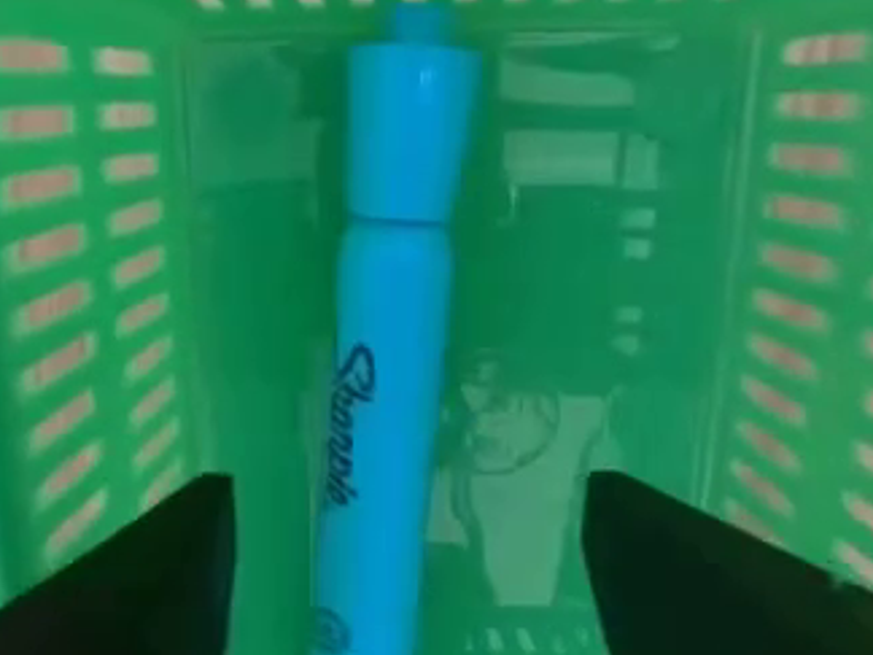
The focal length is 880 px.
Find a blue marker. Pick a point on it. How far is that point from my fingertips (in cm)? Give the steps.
Where the fingertips would meet: at (419, 519), depth: about 11.0 cm
Blue marker: at (413, 76), depth: about 11.5 cm
Ahead = object depth - fingertip depth = 11.5 - 11.0 = 0.5 cm
Right of the fingertips: about 0.0 cm
Down from the fingertips: about -5.7 cm
Distance = sqrt(ahead^2 + right^2 + down^2) = sqrt(0.5^2 + 0.0^2 + (-5.7)^2) = 5.7 cm
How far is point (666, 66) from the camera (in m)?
0.13
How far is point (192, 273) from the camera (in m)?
0.14
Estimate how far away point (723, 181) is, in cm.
13.4
